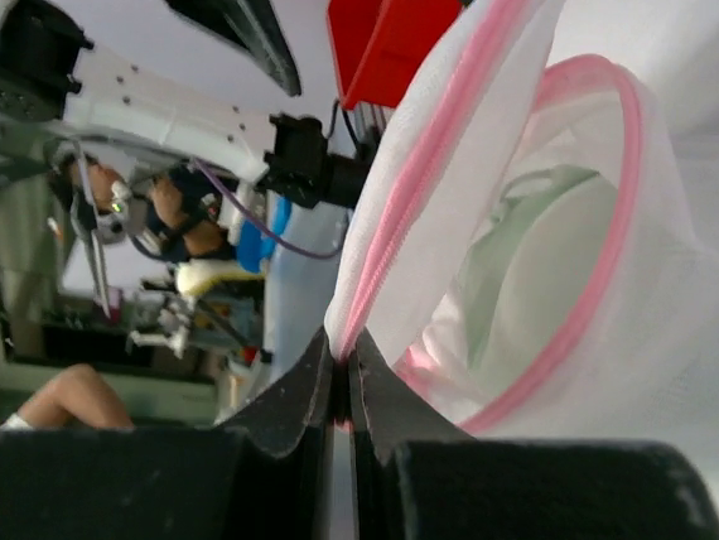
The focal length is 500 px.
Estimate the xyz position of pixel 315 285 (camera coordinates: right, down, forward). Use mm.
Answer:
(-70, 25, 794)

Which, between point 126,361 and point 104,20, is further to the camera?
point 126,361

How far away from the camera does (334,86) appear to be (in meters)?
0.850

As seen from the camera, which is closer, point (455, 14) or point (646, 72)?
point (646, 72)

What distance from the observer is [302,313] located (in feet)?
2.741

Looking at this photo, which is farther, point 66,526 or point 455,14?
point 455,14

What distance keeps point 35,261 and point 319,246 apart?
4.422 metres

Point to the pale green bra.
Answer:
[526, 260]

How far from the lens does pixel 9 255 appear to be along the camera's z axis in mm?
4213

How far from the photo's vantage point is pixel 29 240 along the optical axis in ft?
13.676

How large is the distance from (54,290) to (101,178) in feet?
13.917

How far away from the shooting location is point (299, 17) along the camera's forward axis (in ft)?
2.477

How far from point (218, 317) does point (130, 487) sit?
13.015ft

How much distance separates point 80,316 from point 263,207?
3772 mm

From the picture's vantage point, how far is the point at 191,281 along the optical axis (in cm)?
189.8

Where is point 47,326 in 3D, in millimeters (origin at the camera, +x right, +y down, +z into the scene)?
(-2918, 525, 4552)

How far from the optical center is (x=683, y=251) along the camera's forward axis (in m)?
0.213

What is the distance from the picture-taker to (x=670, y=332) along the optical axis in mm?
214
